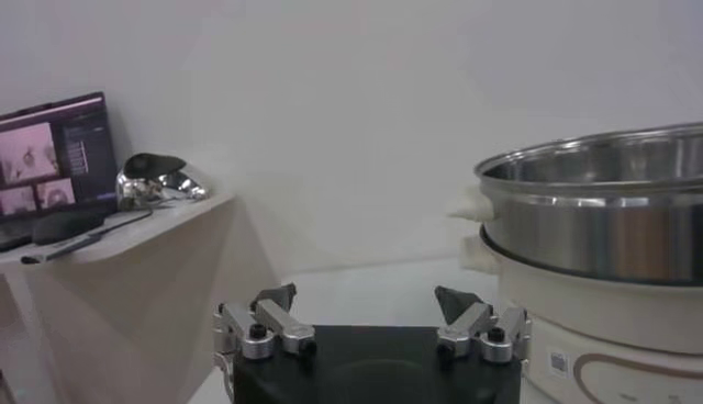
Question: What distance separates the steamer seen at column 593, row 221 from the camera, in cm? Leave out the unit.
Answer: 25.5

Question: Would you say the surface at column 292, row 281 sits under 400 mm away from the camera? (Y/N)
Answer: N

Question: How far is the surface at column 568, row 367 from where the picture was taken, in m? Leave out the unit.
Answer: 0.309

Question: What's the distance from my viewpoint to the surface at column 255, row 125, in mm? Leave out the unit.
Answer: 742

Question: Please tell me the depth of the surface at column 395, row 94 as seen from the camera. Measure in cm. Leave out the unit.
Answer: 68.1

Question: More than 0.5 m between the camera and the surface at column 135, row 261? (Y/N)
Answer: Y

